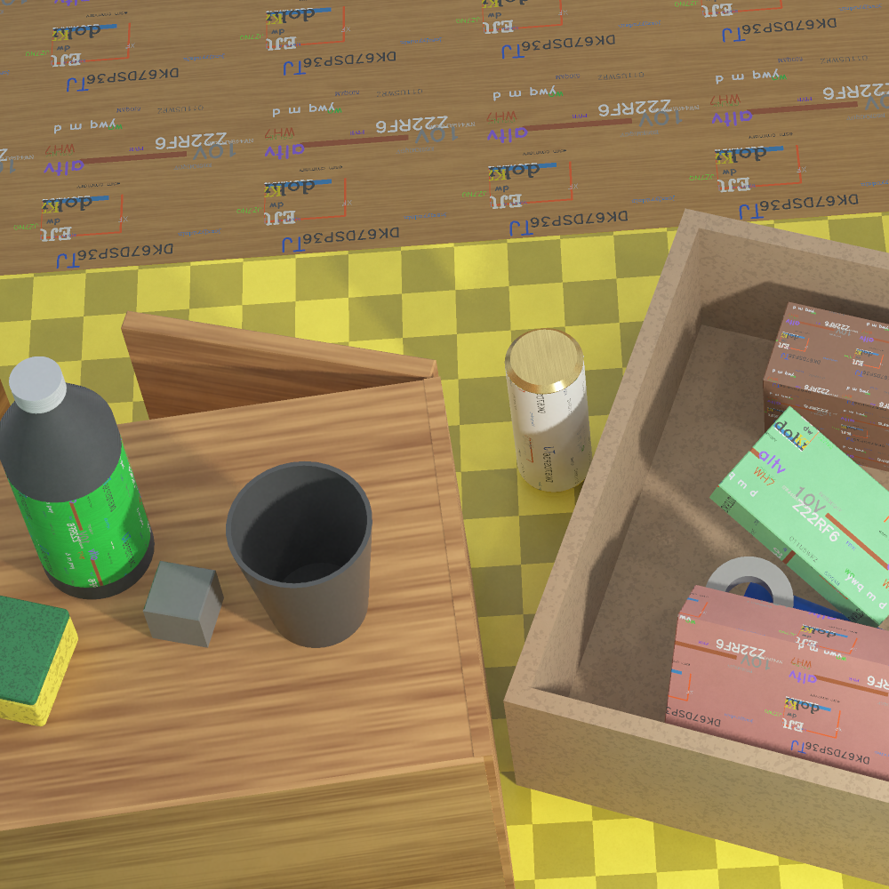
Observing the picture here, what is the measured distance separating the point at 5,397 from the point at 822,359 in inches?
23.03

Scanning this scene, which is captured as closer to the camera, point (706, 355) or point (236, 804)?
point (236, 804)

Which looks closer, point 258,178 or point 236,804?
point 236,804

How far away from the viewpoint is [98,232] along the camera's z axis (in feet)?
10.229

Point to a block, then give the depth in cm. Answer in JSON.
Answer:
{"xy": [183, 604], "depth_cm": 177.0}

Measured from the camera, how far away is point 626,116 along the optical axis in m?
3.138

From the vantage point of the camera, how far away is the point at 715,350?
2.154 metres

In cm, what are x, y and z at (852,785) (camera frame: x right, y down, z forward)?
(24.9, 20.8, 183.3)

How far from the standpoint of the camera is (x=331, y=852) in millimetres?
1814

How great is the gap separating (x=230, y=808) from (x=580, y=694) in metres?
0.345

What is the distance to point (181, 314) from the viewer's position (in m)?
2.217

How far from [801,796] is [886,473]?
31.5cm

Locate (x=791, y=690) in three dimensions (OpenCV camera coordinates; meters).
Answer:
(0.218, 0.154, 1.879)

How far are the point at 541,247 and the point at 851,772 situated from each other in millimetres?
546

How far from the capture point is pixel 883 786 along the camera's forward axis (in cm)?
183.0

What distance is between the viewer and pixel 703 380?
2.141 meters

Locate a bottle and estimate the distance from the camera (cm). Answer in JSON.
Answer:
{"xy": [74, 484], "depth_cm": 171.0}

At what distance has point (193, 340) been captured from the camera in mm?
1917

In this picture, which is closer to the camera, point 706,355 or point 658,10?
point 706,355
